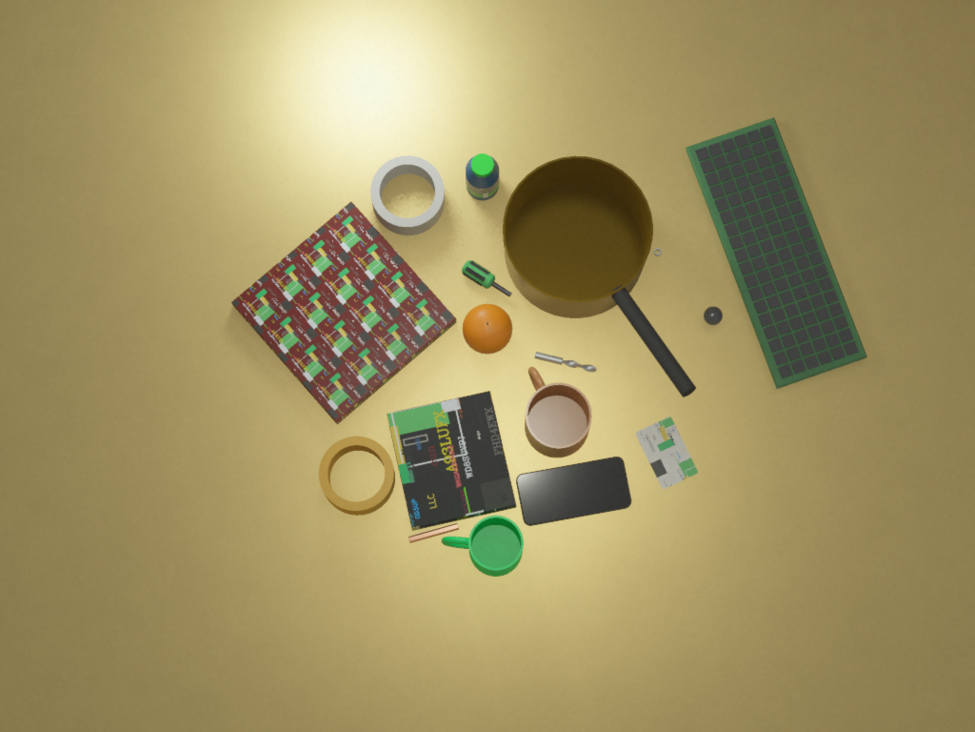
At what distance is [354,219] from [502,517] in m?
0.465

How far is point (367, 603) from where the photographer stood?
3089mm

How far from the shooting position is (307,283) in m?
3.147

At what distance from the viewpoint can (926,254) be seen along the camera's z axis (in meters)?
3.180

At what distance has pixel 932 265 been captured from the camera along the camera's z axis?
125.09 inches

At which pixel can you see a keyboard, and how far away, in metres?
(776, 253), 3.166 metres

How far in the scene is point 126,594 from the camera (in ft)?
10.144

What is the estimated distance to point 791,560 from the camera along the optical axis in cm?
310.0

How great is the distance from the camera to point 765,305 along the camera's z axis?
314.9cm

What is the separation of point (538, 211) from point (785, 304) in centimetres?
36.1

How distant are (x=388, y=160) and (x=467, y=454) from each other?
43.1cm

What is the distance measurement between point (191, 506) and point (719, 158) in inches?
33.99

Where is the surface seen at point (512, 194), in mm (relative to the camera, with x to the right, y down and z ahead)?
(34, -227, 3077)

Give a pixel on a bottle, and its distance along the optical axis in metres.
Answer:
[482, 176], 3.105 metres

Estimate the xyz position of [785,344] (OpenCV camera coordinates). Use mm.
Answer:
(405, -29, 3139)

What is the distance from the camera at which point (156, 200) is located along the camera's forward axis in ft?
10.481
